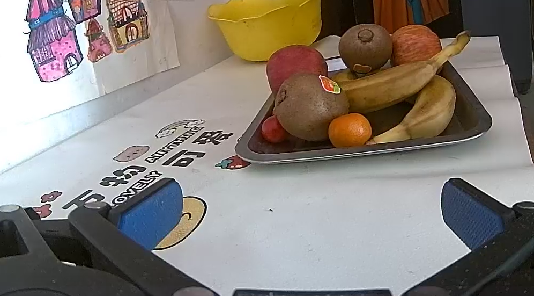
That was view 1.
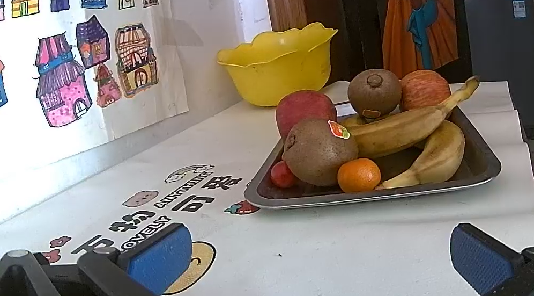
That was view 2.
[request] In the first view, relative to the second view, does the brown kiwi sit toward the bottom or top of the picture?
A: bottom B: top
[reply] B: top
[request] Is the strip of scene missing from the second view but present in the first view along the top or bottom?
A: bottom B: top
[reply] A: bottom
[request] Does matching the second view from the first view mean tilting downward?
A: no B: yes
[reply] A: no
